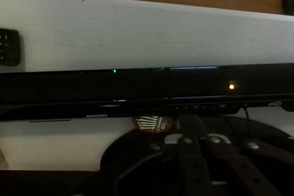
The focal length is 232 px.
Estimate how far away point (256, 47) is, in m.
0.386
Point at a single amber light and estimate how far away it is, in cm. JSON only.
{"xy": [231, 87], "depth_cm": 33.0}
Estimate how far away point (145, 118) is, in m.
0.381
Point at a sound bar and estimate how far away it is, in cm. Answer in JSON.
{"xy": [55, 88], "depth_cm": 33.1}
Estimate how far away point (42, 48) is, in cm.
37.5
